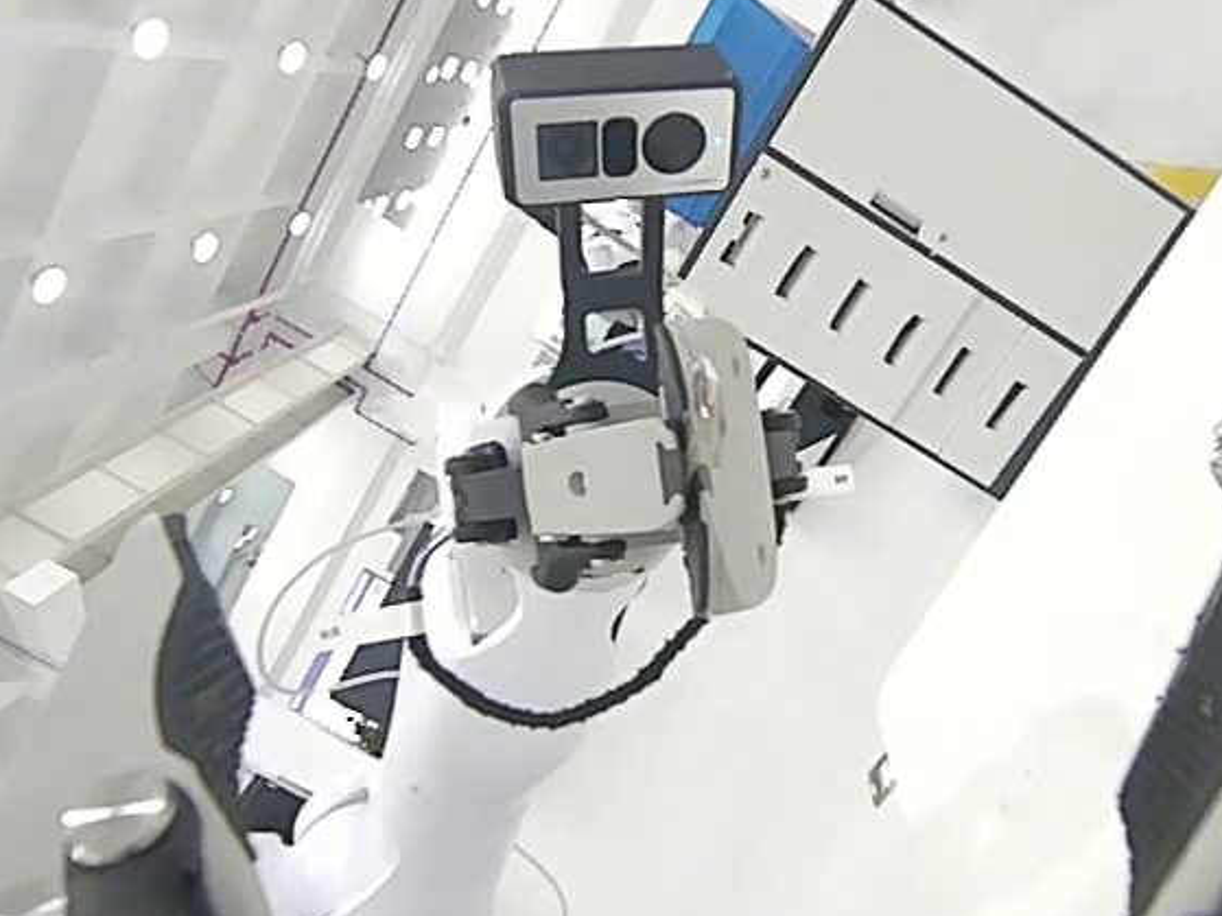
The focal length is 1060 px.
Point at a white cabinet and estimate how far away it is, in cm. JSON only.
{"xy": [927, 269], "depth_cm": 252.6}
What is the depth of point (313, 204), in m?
6.399
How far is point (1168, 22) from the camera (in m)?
2.971
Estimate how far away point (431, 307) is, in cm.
621.1
